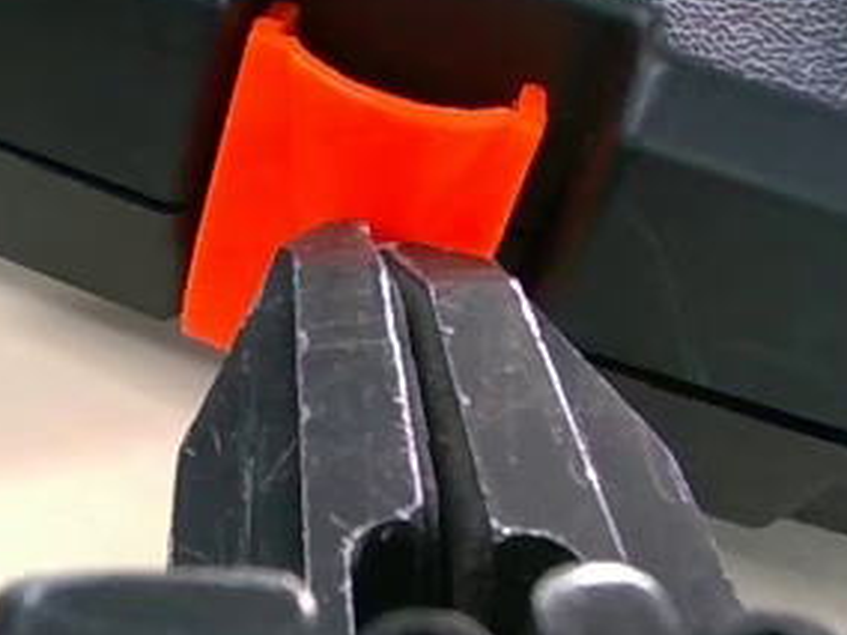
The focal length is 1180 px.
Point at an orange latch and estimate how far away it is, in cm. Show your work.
Position in the image: (320, 150)
Opposite edges: (216, 162), (493, 255)
Span in the image = sqrt((493 - 216)**2 + (255 - 162)**2) = 292 px
Physical span ~ 2.8 cm
Distance = focal length * physical span / span in the image = 1180 * 2.8 / 292 = 11.3 cm
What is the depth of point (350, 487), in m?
0.065
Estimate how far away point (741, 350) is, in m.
0.112
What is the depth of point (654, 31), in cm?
10.2
